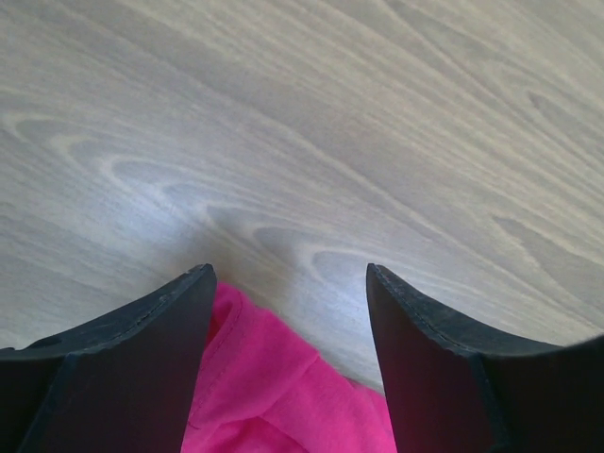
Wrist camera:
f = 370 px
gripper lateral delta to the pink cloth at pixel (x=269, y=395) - 0.4 inches left
